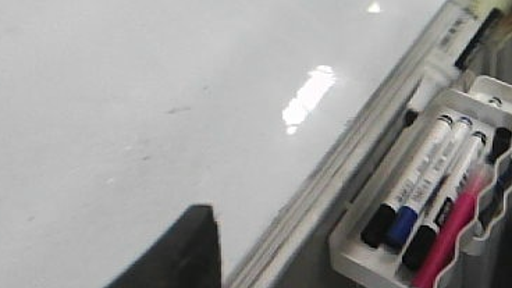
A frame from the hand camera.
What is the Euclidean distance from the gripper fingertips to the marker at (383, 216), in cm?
41.5 cm
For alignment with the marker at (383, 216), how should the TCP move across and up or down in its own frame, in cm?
right: 2.4 cm and down: 22.2 cm
